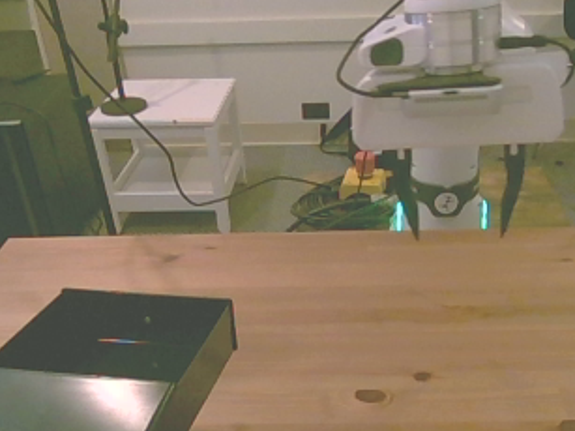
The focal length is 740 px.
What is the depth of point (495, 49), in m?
0.645
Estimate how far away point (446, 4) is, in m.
0.618
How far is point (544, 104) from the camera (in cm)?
66.1
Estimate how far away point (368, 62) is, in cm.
66.2
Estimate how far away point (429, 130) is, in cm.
69.1
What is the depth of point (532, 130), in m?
0.673
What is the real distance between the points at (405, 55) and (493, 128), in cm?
10.6
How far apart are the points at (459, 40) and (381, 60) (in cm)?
7.3
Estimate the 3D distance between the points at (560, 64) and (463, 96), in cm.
8.9
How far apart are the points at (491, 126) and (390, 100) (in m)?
0.097
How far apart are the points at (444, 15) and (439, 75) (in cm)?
5.5
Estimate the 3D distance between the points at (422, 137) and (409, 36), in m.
0.096
